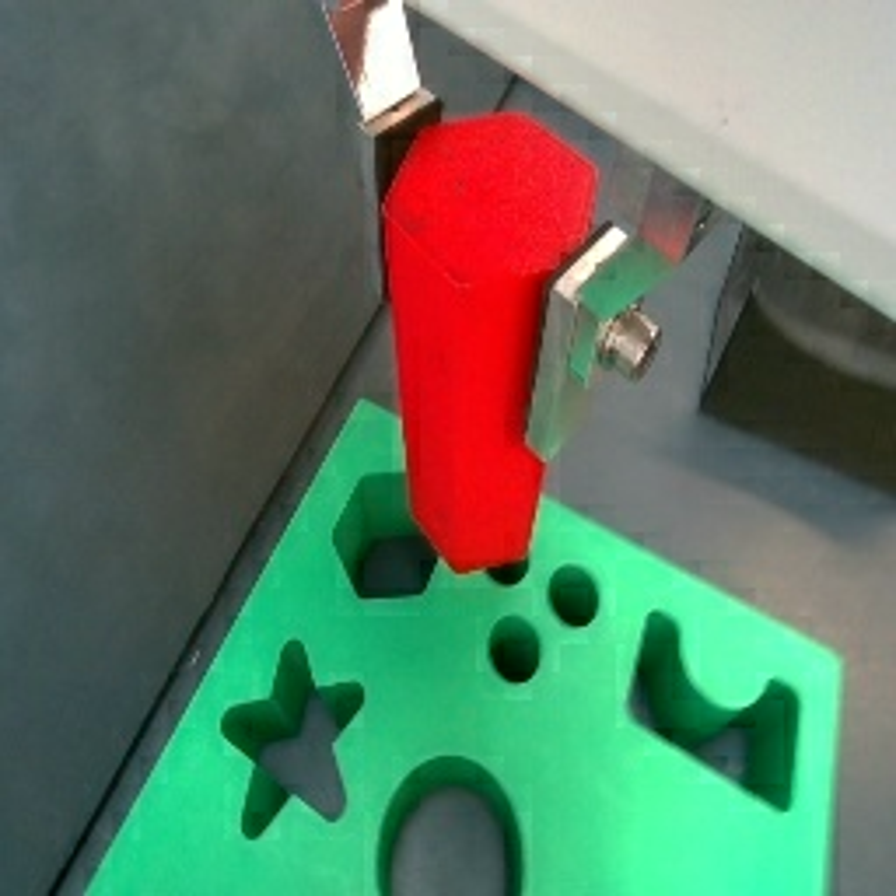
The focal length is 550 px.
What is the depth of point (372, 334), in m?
0.367
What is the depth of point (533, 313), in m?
0.119
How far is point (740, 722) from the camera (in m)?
0.248
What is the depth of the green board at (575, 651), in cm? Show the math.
Physical span ~ 24.9 cm
Edge pixels: (222, 651), (827, 651)
Apparent span = 827 - 222 = 605 px
Depth = focal length * physical span / apparent span = 550 * 24.9 / 605 = 22.6 cm
